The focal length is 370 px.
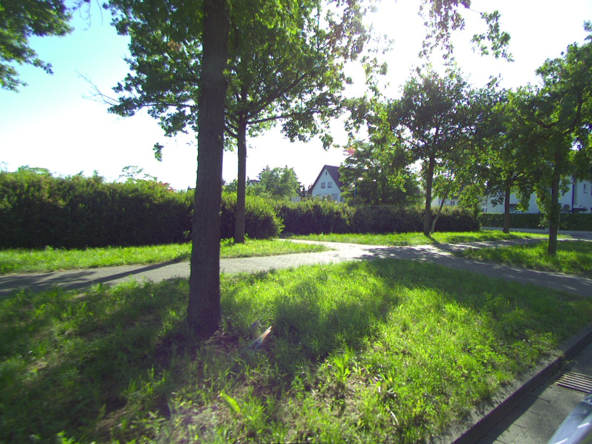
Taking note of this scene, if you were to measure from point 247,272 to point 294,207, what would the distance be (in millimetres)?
18394

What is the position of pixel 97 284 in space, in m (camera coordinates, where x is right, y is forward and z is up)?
(-3.33, 6.20, -1.00)

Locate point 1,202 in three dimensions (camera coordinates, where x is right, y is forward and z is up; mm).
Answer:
(-8969, 11241, 568)

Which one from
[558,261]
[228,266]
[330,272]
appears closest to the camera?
[330,272]

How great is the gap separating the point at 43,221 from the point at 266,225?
26.9 ft

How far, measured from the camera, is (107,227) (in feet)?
41.9

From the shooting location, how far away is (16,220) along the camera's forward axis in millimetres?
11359

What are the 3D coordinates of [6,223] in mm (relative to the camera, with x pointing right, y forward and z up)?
(-8680, 11061, -47)

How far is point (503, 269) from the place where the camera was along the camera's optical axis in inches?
378

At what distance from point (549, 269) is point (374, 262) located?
524 cm

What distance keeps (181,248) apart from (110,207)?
3.93 m

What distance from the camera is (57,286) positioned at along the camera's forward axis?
533 cm

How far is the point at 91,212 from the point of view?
13385mm

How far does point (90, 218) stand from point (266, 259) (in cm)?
716

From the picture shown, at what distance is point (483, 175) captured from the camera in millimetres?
27429

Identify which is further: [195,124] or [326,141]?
[326,141]

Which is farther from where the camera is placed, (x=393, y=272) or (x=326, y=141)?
(x=326, y=141)

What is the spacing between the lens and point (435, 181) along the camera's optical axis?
83.7 ft

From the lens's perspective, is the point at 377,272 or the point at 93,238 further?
the point at 93,238

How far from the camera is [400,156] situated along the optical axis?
19.8m

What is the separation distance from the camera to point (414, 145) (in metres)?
20.0

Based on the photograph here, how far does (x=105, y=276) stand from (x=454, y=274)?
6.91 m

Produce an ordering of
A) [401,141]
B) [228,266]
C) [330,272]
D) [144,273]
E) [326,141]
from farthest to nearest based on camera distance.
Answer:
[401,141] > [326,141] > [228,266] > [330,272] > [144,273]
